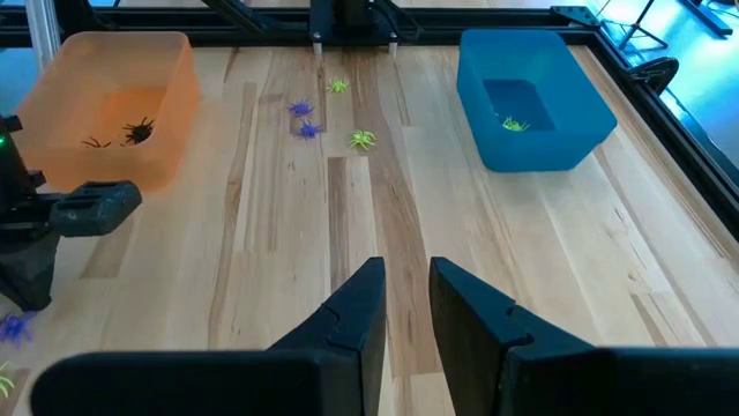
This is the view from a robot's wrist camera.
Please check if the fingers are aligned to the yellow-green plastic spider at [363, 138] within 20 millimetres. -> No.
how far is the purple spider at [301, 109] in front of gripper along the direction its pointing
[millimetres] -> 375 millimetres.
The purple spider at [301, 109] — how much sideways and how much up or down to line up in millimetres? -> Left 104 millimetres, up 8 millimetres.
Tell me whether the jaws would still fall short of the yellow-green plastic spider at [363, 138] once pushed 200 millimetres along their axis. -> Yes.
